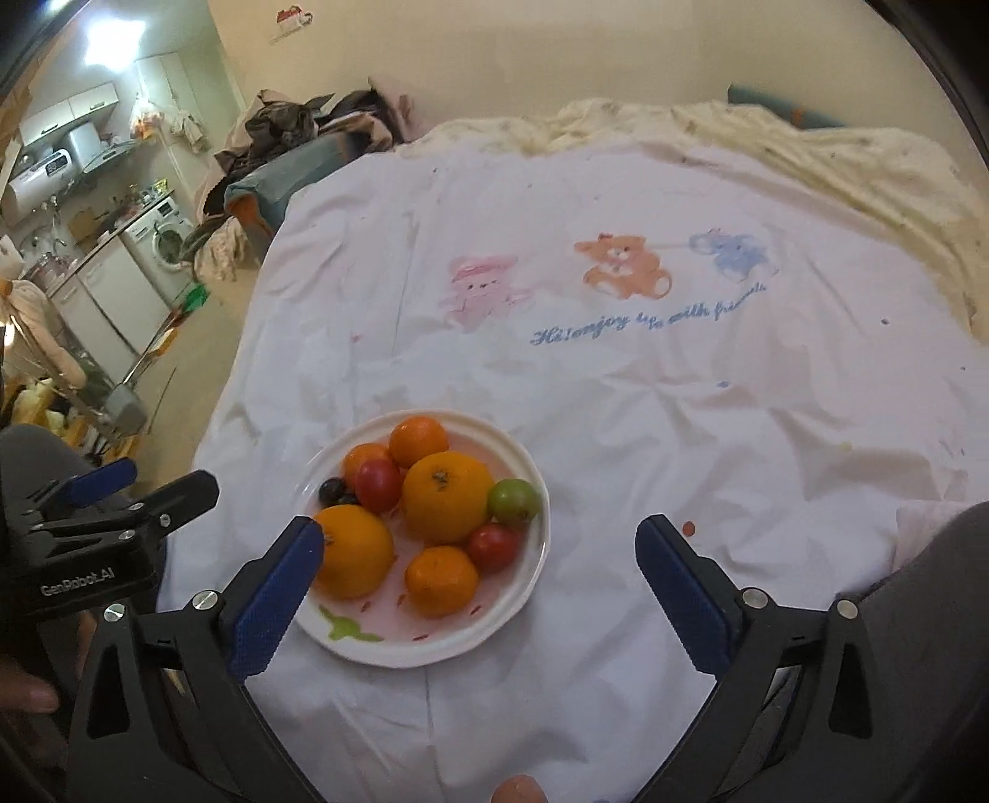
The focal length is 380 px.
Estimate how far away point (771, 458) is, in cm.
22.7
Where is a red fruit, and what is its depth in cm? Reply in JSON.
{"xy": [379, 478], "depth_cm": 24.3}
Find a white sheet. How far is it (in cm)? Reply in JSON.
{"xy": [777, 403], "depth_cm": 25.0}
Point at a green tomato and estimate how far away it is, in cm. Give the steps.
Pixel: (513, 503)
Opposite edges: (488, 502), (540, 502)
Span in pixels = 540 − 488 = 52 px
Real span ≈ 3.2 cm
Depth = focal length × real span / span in pixels = 380 × 3.2 / 52 = 23.4 cm
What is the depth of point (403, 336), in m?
0.41
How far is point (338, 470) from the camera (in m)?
0.29
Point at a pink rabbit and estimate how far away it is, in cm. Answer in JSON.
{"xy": [482, 283], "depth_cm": 44.7}
